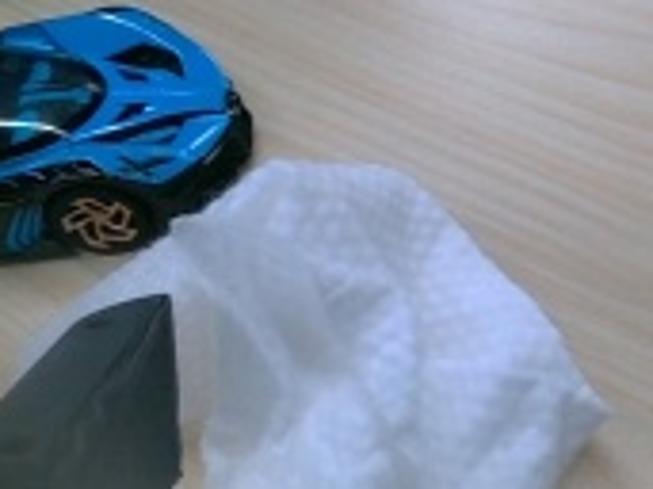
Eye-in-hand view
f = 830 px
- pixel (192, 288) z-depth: 14.1cm.
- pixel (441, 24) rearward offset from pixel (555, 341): 9.9cm.
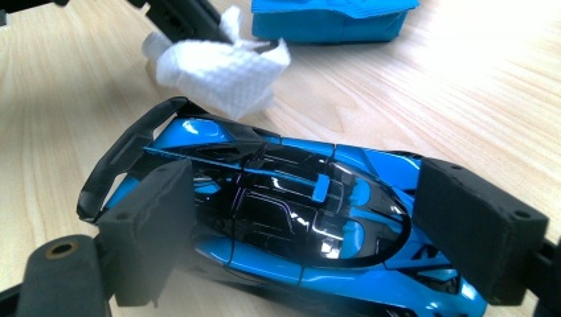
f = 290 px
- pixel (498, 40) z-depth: 21.1cm.
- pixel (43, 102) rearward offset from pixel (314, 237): 11.2cm.
